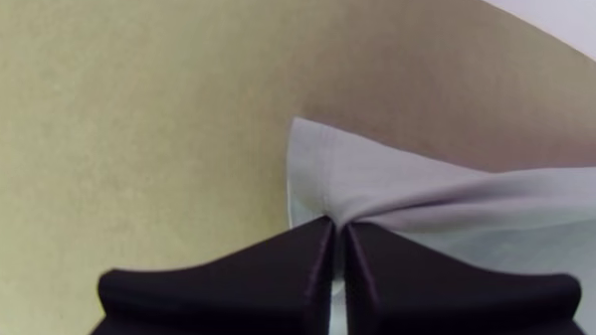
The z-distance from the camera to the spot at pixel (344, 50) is 0.200 m.
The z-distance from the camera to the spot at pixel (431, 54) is 0.217 m.
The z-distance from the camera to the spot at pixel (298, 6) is 0.199 m.
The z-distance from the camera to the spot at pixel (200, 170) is 0.165 m.
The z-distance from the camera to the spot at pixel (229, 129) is 0.173 m.
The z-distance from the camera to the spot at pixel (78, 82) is 0.157 m.
